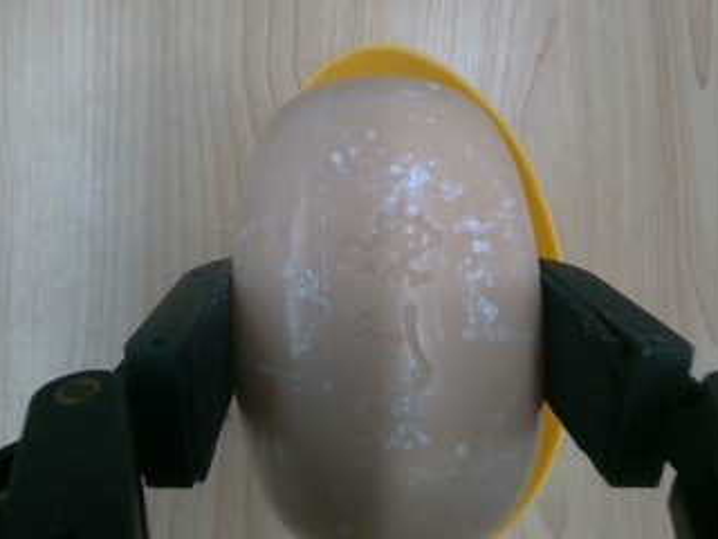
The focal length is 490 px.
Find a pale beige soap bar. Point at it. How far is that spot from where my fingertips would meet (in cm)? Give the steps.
Where the fingertips would meet: at (383, 297), depth ~ 11.2 cm
Pale beige soap bar: at (387, 281), depth ~ 7.6 cm
Ahead = object depth - fingertip depth = 7.6 - 11.2 = -3.6 cm
Right of the fingertips ~ -0.2 cm
Down from the fingertips ~ -0.5 cm
Straight-line distance = sqrt(ahead**2 + right**2 + down**2) = sqrt((-3.6)**2 + (-0.2)**2 + (-0.5)**2) = 3.6 cm
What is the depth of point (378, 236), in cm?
7.7
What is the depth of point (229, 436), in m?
0.172
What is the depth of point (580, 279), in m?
0.087
